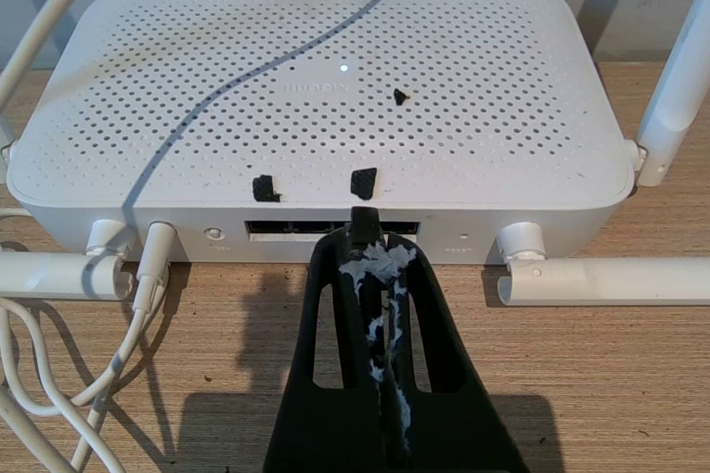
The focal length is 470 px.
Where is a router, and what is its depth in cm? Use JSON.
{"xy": [227, 107], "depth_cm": 15.6}
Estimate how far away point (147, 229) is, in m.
0.150
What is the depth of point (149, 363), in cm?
15.3
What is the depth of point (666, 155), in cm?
15.7
